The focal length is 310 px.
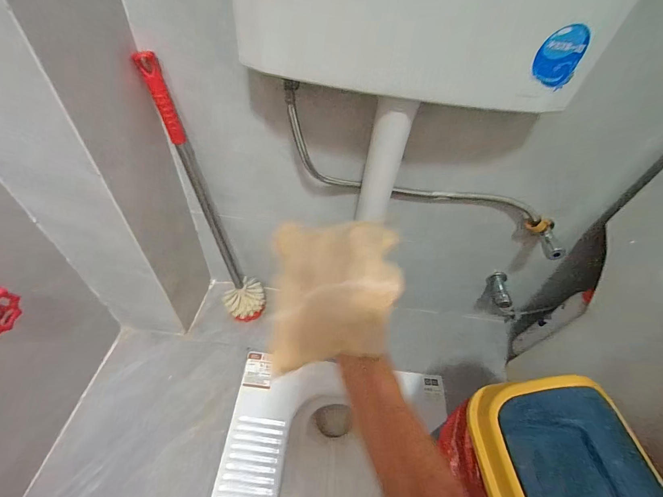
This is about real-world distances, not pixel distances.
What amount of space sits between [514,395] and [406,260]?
408 mm

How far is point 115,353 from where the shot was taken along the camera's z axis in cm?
65.7

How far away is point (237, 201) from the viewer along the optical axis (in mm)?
631

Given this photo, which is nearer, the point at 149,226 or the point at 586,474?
the point at 586,474

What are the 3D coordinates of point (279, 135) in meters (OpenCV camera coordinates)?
(-0.082, -0.180, 0.491)

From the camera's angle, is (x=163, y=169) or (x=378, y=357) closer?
(x=378, y=357)

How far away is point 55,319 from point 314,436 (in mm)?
536

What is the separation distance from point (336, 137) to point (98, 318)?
59.3 centimetres

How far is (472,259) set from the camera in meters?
0.703

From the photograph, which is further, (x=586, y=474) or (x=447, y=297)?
(x=447, y=297)

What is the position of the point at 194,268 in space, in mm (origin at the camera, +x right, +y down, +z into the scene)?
(-309, 44, 698)

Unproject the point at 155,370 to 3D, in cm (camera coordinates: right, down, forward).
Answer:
(-36.7, 25.5, 64.4)

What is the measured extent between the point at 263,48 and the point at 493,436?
0.530 meters

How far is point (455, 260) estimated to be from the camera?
0.728 meters

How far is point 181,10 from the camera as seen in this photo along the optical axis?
0.383 m

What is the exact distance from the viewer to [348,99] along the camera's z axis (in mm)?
463

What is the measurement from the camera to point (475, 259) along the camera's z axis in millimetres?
700

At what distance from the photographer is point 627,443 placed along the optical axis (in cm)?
36.4

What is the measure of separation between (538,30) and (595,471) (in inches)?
19.23

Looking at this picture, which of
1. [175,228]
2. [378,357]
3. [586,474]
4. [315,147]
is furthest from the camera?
[175,228]

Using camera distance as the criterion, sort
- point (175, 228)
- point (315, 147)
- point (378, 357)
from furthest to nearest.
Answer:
point (175, 228) → point (315, 147) → point (378, 357)

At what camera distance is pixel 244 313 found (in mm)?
696
